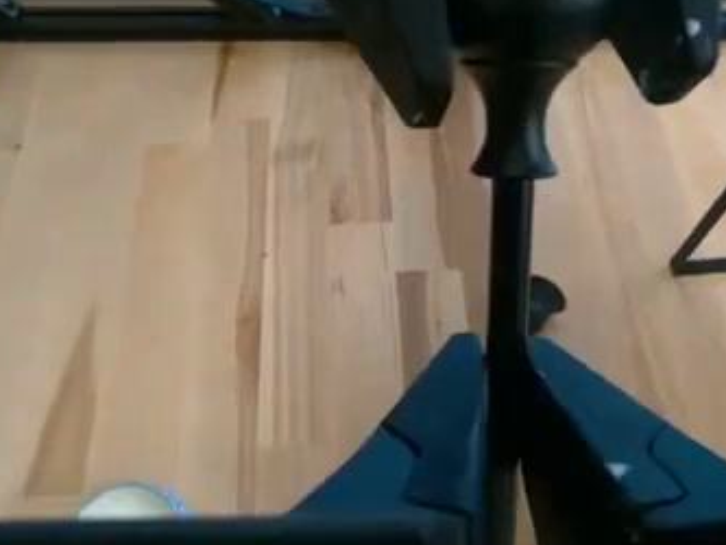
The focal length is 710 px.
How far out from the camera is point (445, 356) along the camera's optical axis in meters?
0.10

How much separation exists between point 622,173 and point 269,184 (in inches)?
10.47

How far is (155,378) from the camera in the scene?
1.471ft

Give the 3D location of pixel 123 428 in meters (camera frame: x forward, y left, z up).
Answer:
(0.433, 0.138, -0.090)

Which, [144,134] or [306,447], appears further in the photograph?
[144,134]

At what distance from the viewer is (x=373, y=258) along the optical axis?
1.601 feet

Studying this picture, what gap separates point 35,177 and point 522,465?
504 mm

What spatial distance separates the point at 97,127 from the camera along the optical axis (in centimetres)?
54.4

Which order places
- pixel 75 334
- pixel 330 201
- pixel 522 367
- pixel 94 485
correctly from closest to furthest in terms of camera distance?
pixel 522 367
pixel 94 485
pixel 75 334
pixel 330 201

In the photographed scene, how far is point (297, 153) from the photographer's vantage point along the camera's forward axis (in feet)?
1.74

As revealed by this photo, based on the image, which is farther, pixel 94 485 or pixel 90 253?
pixel 90 253

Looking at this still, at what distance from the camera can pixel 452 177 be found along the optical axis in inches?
20.49

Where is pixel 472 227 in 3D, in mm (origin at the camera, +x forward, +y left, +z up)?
(499, -79, 32)

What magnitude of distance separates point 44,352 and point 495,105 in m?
0.43

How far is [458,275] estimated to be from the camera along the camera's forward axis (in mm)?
481

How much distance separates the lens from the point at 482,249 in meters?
0.49

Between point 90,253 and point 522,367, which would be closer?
point 522,367

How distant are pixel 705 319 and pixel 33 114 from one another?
0.51 metres

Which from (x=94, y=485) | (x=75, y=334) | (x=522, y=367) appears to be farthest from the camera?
(x=75, y=334)

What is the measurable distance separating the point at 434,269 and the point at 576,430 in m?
0.41

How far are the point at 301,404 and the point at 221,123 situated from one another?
0.23m

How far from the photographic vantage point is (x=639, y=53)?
8.5 centimetres

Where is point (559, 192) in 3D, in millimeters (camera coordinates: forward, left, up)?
(514, -147, 60)
